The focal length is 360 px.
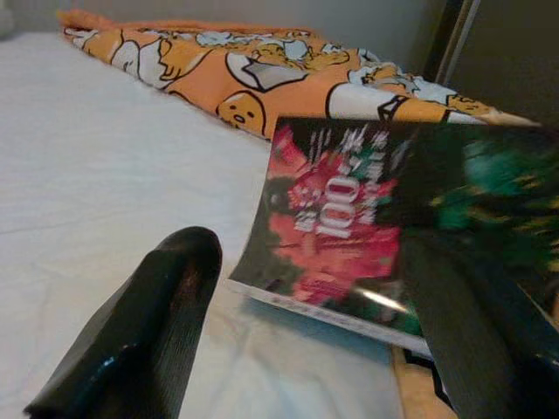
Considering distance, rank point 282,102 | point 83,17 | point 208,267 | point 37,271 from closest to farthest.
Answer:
point 208,267
point 37,271
point 282,102
point 83,17

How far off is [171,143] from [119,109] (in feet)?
0.501

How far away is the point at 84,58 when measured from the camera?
2.511 ft

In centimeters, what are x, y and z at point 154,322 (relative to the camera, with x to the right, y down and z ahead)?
(-2.2, 2.0, 6.1)

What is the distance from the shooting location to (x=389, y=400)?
0.746ft

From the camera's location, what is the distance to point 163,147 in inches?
19.20

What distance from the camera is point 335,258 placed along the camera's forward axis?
246mm

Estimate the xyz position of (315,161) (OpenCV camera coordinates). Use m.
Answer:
(0.024, -0.034, 0.259)

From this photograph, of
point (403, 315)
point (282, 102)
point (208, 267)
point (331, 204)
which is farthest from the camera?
point (282, 102)

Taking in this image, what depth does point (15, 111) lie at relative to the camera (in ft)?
1.738

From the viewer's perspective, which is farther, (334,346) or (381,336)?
(334,346)

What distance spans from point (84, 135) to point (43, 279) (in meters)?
0.271

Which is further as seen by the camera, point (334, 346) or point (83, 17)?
point (83, 17)

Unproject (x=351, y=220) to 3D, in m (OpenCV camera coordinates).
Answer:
(0.048, 0.009, 0.247)

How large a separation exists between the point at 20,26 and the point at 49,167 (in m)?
0.744

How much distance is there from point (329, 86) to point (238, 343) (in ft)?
1.141

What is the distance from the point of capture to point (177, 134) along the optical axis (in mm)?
523

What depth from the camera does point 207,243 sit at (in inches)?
3.69

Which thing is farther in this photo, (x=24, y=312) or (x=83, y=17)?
(x=83, y=17)

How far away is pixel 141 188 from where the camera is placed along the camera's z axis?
406mm

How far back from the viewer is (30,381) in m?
0.226

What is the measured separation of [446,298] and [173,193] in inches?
14.44

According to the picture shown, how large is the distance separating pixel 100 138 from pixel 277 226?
0.352 m
